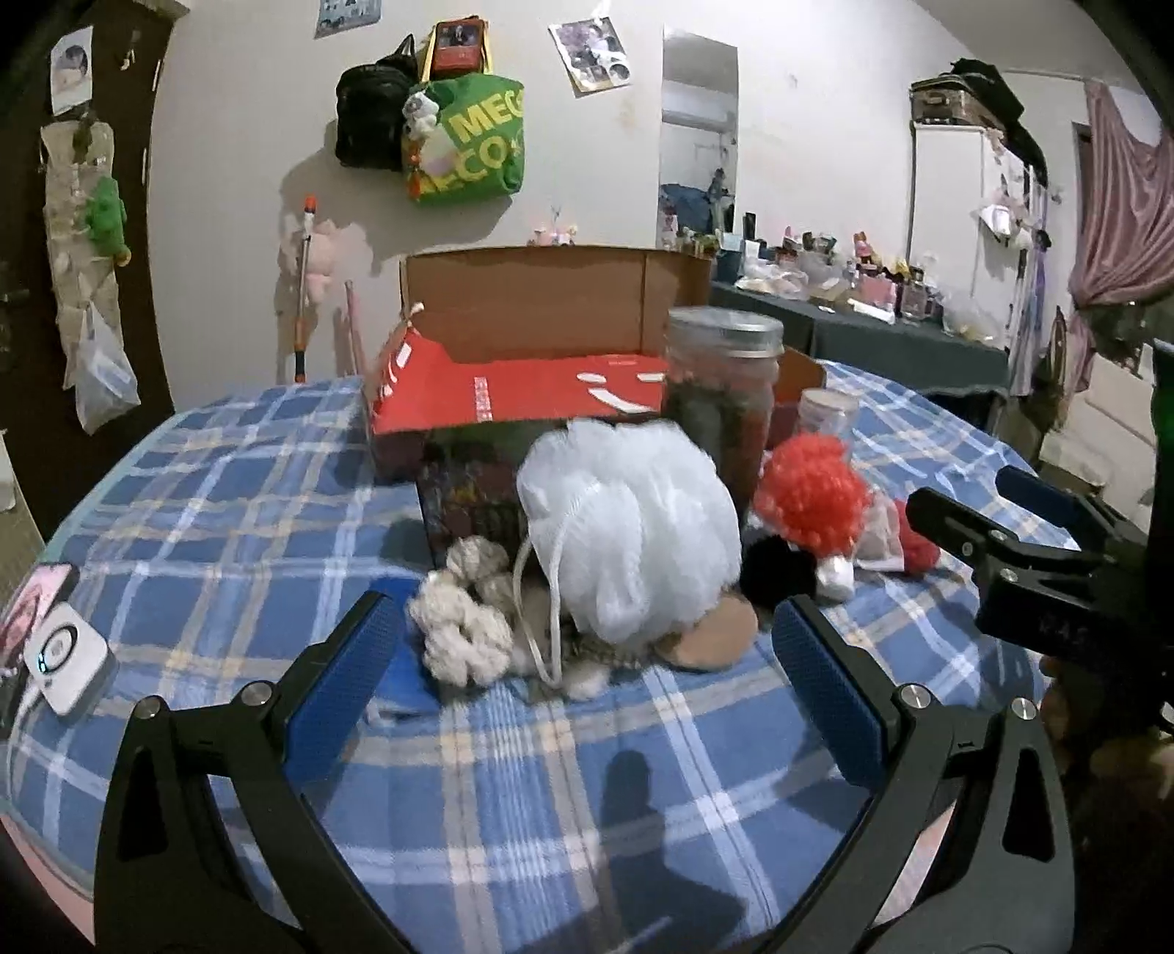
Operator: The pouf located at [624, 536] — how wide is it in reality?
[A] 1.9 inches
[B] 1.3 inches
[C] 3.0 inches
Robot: C
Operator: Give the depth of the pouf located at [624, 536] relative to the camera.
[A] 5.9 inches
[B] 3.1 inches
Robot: A
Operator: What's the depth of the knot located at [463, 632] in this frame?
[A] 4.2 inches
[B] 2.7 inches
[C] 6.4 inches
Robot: C
